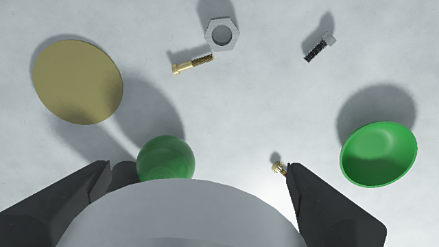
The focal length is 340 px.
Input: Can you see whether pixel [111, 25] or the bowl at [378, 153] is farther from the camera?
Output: The bowl at [378, 153].
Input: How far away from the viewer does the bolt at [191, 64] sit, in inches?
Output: 14.1 in.
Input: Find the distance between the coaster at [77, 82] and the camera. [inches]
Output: 14.7 in.
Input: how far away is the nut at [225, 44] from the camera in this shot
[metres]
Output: 0.345 m.
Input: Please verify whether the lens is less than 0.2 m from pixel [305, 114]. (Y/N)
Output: N.
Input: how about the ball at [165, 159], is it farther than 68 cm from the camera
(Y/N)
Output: N.
